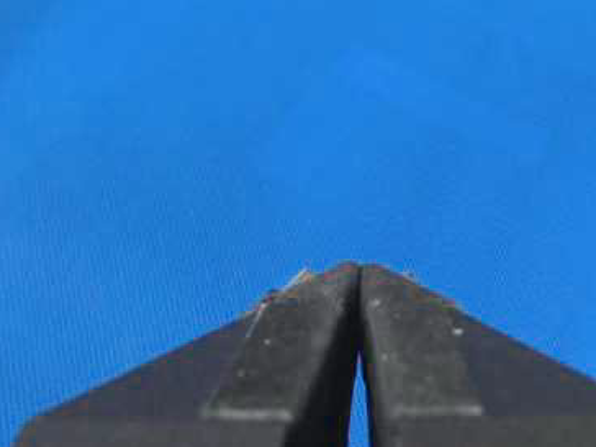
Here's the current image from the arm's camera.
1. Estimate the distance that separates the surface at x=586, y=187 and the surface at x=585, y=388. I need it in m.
About 0.239 m apart.
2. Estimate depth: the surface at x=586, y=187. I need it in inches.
Close to 12.6 in.
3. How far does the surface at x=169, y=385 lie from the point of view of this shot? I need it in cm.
Approximately 9.3 cm.
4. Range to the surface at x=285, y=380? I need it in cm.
9.5 cm.
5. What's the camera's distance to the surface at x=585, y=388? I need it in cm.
Estimated at 9.1 cm.
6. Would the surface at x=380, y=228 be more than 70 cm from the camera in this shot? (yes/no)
No
